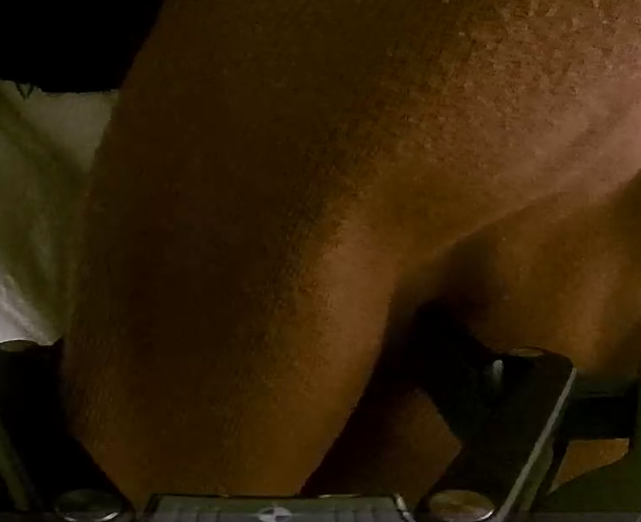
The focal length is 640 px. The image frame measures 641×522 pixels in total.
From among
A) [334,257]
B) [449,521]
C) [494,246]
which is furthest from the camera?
[494,246]

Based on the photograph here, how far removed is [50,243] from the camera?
142mm

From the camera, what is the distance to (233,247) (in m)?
0.088

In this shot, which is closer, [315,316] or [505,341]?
[315,316]

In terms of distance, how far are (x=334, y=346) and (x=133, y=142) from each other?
1.69 inches

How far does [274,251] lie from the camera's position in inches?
3.42

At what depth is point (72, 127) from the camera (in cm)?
15.1

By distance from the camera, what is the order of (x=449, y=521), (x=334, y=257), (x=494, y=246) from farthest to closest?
(x=494, y=246) → (x=334, y=257) → (x=449, y=521)

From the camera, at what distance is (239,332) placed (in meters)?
0.090

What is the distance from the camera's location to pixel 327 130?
83mm

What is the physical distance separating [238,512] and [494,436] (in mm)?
34

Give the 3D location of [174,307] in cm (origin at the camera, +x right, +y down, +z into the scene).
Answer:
(-2.1, 0.7, 9.2)

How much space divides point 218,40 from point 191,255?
0.031m

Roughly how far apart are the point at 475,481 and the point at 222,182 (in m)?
0.052

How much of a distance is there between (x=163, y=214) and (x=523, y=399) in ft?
0.189

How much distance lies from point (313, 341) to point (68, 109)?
9.8cm

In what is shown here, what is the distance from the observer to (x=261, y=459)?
96 mm

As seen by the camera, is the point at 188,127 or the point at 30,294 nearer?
the point at 188,127

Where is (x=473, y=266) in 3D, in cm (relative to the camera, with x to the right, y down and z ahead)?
(2.8, 0.1, 11.4)

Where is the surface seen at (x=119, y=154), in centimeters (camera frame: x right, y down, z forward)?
(-3.1, -1.6, 9.4)

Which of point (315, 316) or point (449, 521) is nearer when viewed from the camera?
point (449, 521)

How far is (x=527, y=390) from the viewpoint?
0.087 metres

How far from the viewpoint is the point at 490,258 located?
4.50 inches
